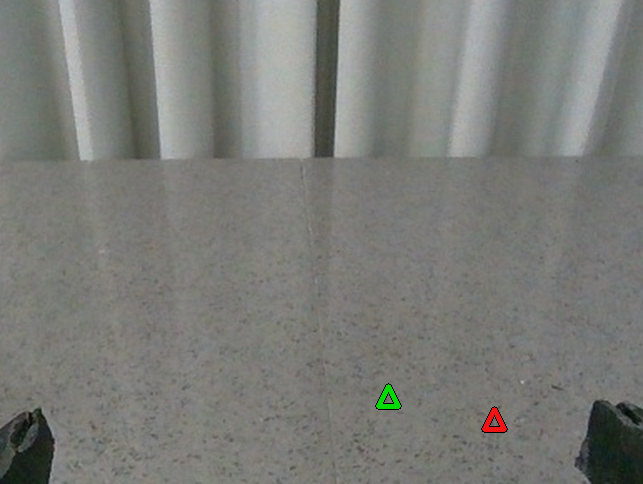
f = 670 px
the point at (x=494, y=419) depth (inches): 14
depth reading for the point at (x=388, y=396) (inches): 14
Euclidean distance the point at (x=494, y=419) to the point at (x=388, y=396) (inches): 2
